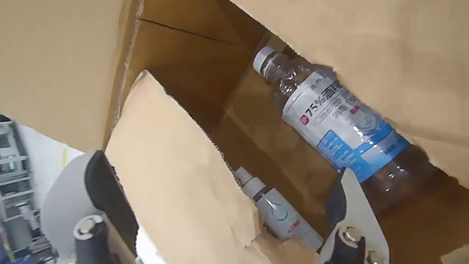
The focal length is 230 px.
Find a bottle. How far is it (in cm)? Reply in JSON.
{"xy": [345, 130], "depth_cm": 17.5}
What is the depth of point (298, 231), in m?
0.240
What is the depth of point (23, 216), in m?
4.231
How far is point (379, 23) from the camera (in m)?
0.093
